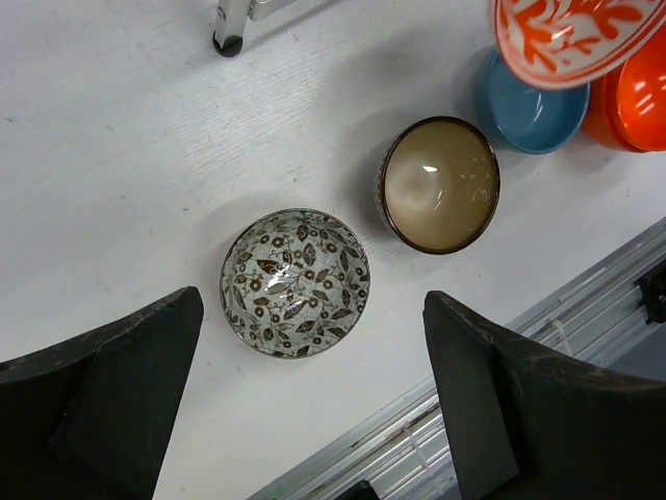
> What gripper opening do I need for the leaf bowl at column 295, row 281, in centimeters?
11.7 cm
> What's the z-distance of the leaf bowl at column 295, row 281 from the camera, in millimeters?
360 mm
